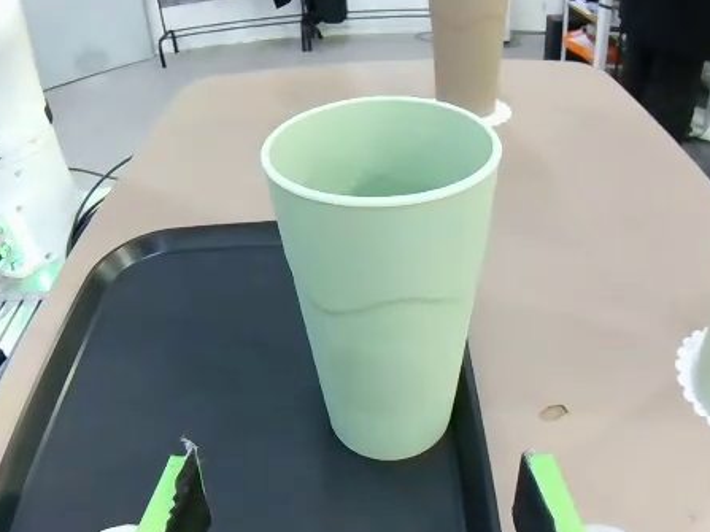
What is the range offset of pixel (80,420) behind the pale green cup at (385,266)? Round it.
12 cm

Which is more close to camera, pixel (26,283) or the black tray at (204,386)?
the black tray at (204,386)

What's the camera's distance to pixel (523,224)? Round it.
44 cm

Please determine how far apart pixel (439,32) and the pale green cup at (385,266) are. Round it.
45 cm

How much further away from here is pixel (556,146) than pixel (394,466)? Round it.
27 cm

Pixel (383,442) — depth? Round it.
27 cm

Give me the range from the camera to pixel (439,32). Round it.
56 cm

